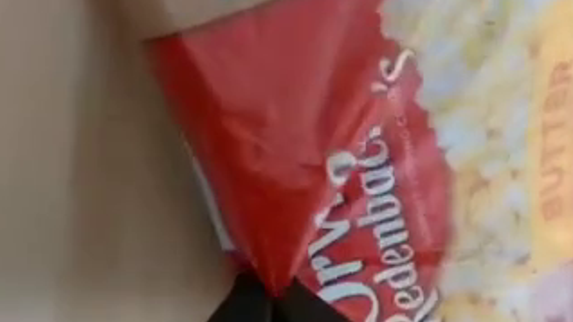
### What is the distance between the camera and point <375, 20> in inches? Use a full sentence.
The distance between the lens and point <375, 20> is 4.1 in.

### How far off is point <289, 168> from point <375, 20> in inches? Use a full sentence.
The Euclidean distance from point <375, 20> to point <289, 168> measures 1.2 in.

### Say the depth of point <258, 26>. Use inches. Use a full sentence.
Along the camera's viewing axis, point <258, 26> is 3.6 in out.

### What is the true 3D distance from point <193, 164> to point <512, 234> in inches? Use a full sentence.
The real-world distance between point <193, 164> and point <512, 234> is approximately 3.1 in.

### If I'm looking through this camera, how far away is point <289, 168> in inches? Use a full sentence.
The estimated depth of point <289, 168> from the camera is 3.9 in.

